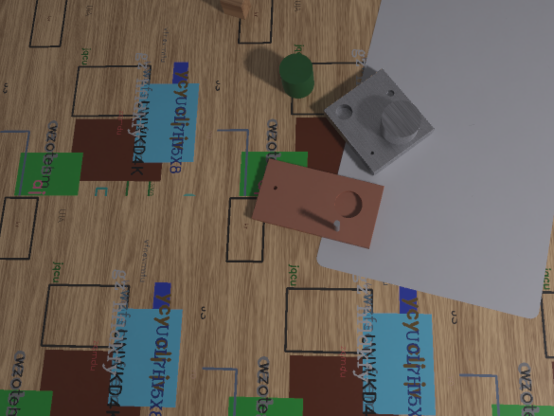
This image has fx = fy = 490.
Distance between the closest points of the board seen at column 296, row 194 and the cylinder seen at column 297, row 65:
85 millimetres
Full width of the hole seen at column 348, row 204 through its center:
32 millimetres
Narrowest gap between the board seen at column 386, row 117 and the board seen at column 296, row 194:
10 millimetres
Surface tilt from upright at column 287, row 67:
90 degrees
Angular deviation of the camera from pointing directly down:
14 degrees
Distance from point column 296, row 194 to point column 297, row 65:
151 millimetres
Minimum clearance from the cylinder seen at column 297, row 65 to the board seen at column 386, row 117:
33 millimetres
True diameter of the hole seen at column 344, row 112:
20 millimetres
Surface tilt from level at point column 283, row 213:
0 degrees
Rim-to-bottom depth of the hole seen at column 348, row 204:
6 millimetres
